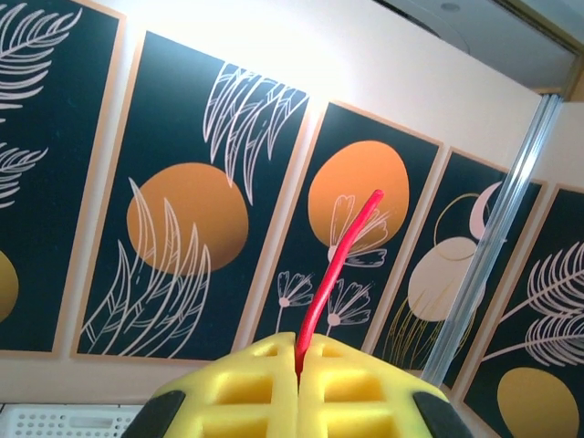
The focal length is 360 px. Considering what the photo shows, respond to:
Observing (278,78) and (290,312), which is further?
(290,312)

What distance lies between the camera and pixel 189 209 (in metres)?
0.69

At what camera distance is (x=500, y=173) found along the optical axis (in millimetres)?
936

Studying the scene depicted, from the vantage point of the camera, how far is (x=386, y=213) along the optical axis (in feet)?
2.79

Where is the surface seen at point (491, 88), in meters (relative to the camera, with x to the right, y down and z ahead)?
(0.476, -0.315, 0.847)

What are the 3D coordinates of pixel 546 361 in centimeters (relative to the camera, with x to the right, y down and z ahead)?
(58.3, 32.0, 81.3)

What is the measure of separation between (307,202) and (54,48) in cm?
50.8

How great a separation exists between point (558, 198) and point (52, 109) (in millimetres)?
1066

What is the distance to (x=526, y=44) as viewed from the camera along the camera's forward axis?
2.594 ft

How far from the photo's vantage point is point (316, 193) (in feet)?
2.53

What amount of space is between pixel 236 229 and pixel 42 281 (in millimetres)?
359

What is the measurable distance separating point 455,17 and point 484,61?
0.487ft

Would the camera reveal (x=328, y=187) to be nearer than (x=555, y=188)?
Yes

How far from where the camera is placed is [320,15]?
0.67m

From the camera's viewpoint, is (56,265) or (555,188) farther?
(555,188)

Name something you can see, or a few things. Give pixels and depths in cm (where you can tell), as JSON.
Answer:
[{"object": "red cable", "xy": [331, 279]}, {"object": "wall", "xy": [182, 228], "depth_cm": 69.7}]

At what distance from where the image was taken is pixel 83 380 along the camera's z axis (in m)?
0.71

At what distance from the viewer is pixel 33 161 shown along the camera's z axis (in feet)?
1.91
